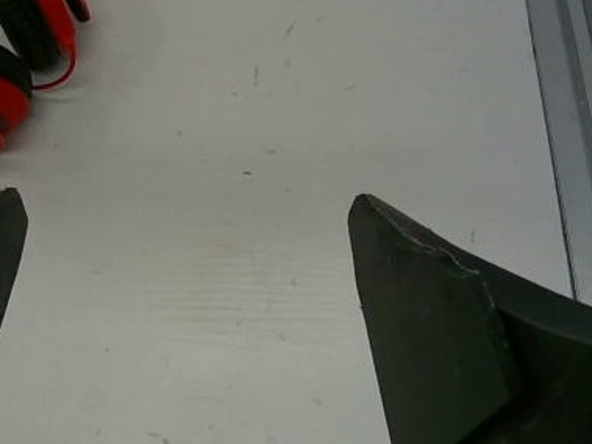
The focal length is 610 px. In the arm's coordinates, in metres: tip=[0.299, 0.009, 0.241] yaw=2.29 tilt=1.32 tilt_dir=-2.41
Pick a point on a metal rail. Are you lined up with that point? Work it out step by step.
Metal rail: at (555, 38)
Where the gripper would land if lowered straight down: (225, 334)
Gap right in the image: about 0.231 m
Gap up in the image: about 0.197 m
Image right, in the arm's axes = (cos(yaw), sin(yaw)) = (cos(2.29), sin(2.29)) = (-0.659, 0.752)
Image up, in the arm's axes = (-sin(yaw), cos(yaw)) = (-0.752, -0.659)
Move = gap right * image right + gap up * image up = 0.231 * (-0.659, 0.752) + 0.197 * (-0.752, -0.659) = (-0.300, 0.044) m
Goal = tip + move = (0.299, 0.009) + (-0.300, 0.044) = (-0.001, 0.053) m
Length of the move = sqrt((-0.300)^2 + 0.044^2) = 0.303 m
Lined up (within 0.02 m)? 0.303 >= 0.02, so no
